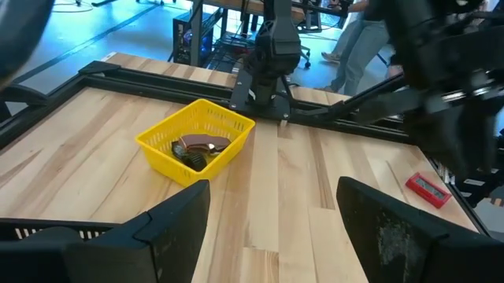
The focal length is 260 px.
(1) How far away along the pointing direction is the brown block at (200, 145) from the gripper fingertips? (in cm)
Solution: 26.5
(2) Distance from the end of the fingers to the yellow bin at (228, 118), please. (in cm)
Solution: 33.8
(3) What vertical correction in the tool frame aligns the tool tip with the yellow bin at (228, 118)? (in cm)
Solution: 5.3 down
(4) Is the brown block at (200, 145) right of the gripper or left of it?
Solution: left
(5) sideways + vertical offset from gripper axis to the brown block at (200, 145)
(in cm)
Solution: 9.2 to the left, 7.8 down
